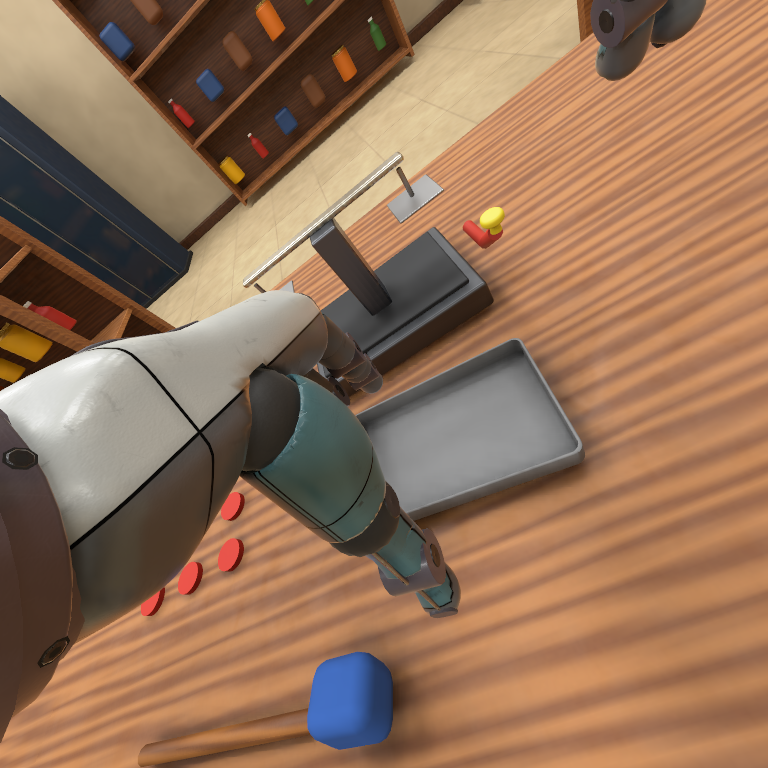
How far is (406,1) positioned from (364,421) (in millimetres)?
5715

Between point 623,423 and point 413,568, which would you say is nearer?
point 413,568

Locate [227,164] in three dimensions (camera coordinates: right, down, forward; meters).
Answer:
(-1.881, -2.638, 4.096)

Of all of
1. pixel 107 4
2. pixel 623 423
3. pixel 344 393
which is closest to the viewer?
pixel 344 393

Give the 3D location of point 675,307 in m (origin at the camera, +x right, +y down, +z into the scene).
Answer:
(0.277, -0.073, 0.324)

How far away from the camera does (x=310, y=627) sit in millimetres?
356

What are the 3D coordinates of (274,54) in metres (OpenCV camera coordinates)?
(-1.195, -3.594, 3.718)

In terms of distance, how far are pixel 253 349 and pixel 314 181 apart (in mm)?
4132

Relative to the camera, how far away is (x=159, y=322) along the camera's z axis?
2.436 meters

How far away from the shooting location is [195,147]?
384.5 centimetres

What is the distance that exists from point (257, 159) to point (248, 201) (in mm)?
534

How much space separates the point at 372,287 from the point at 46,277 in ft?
8.702

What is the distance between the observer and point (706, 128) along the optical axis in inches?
15.97

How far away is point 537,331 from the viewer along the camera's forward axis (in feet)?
1.277

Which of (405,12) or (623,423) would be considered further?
(405,12)

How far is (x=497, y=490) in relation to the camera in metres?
0.318

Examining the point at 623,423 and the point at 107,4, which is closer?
the point at 623,423

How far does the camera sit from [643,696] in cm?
21.7

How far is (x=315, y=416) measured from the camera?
0.323ft

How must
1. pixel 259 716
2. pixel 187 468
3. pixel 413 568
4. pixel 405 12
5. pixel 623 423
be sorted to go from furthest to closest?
pixel 405 12, pixel 259 716, pixel 623 423, pixel 413 568, pixel 187 468

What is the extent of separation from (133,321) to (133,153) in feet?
11.077

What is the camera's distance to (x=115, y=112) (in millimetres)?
3980

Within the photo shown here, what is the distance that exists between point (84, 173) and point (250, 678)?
539.0 cm
